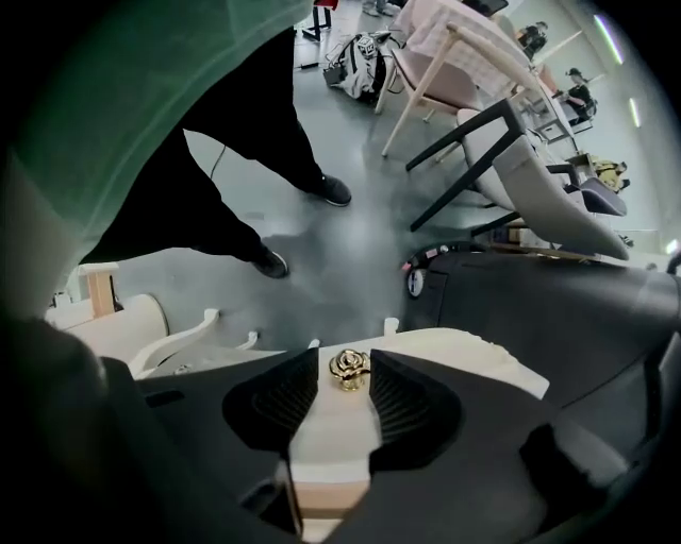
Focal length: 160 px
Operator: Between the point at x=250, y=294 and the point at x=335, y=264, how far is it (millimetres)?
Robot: 465 mm
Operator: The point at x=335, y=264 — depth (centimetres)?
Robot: 77.5 cm
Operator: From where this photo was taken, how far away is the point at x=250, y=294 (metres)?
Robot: 0.749 m
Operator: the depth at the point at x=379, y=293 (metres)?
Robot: 0.809 m
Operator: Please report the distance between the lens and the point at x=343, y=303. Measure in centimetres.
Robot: 79.7 cm
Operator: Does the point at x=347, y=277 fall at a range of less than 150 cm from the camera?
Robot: yes
